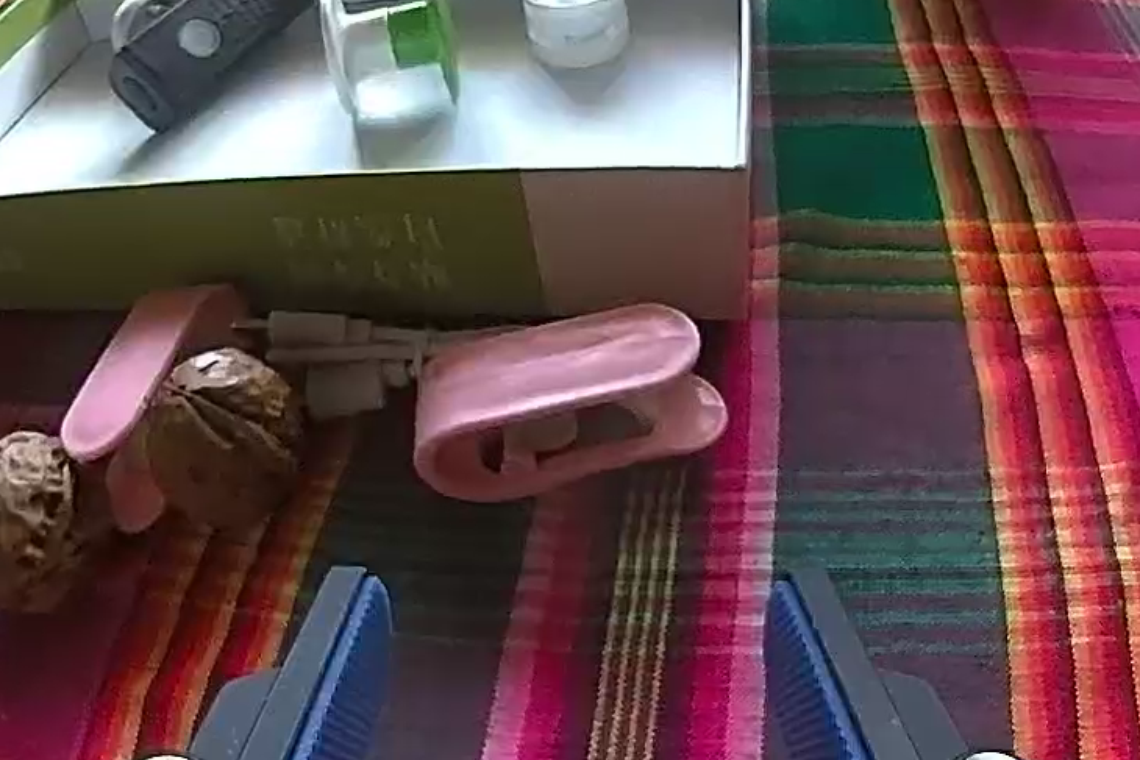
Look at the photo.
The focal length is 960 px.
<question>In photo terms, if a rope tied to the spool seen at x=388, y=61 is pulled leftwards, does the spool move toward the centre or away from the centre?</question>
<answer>Away from the centre.</answer>
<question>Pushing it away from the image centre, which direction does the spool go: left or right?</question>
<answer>Left.</answer>
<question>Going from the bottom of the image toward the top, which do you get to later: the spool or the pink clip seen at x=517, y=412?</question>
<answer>The spool.</answer>
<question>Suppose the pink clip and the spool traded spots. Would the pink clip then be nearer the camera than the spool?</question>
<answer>No.</answer>
